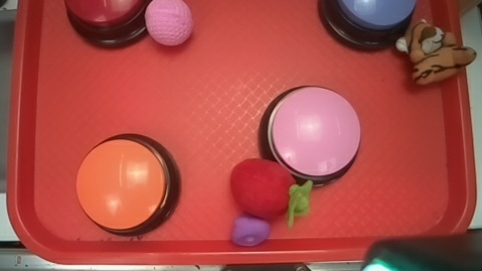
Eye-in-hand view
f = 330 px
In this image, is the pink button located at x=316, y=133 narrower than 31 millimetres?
No
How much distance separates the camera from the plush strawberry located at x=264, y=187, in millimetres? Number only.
253
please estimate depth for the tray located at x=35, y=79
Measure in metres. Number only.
0.290
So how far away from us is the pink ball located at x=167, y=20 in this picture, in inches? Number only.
10.3
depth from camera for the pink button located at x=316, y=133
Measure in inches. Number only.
10.3
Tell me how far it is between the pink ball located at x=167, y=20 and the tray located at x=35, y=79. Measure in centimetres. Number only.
13.5
